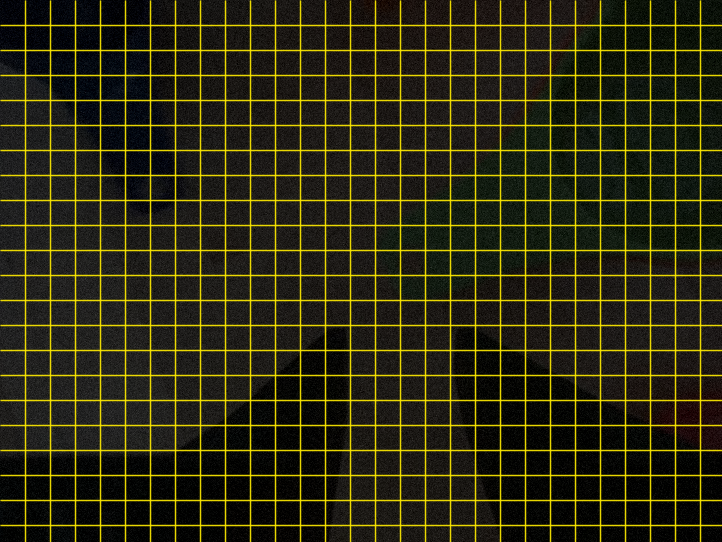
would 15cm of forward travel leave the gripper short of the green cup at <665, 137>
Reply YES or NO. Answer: NO
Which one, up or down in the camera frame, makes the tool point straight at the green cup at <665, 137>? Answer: up
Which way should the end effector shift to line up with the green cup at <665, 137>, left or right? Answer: right
